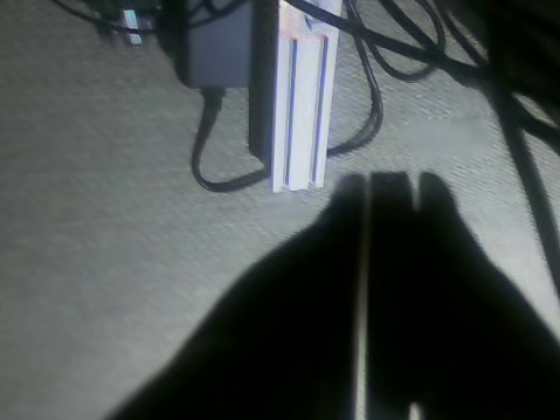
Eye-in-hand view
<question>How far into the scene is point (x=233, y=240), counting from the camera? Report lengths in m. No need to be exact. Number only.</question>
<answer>0.84</answer>
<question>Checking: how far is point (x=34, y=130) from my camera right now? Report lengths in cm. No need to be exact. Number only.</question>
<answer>71</answer>
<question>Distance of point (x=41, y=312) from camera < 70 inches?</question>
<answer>Yes.</answer>
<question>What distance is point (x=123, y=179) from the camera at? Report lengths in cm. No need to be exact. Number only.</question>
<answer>76</answer>
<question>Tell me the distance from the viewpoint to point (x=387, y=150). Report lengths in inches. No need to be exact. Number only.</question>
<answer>31</answer>
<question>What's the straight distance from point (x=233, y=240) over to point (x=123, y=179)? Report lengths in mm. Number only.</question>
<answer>159</answer>
